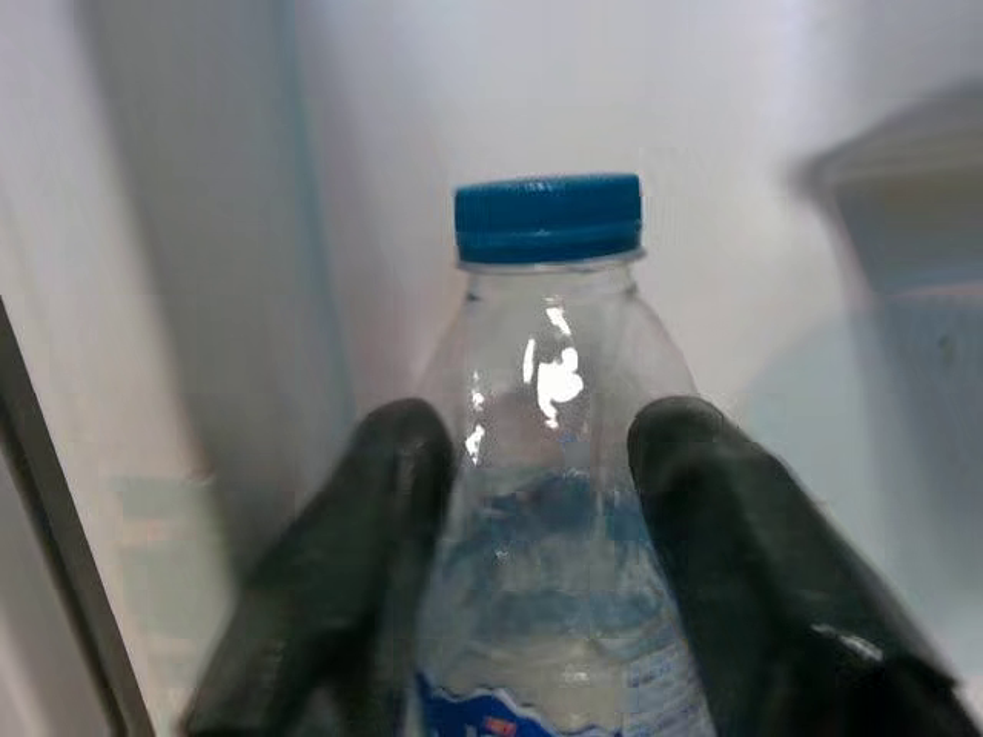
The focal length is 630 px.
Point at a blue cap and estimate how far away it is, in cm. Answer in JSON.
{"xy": [549, 215], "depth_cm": 8.9}
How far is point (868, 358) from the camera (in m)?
0.138
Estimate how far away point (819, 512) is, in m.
0.067
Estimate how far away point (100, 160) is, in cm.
7.1
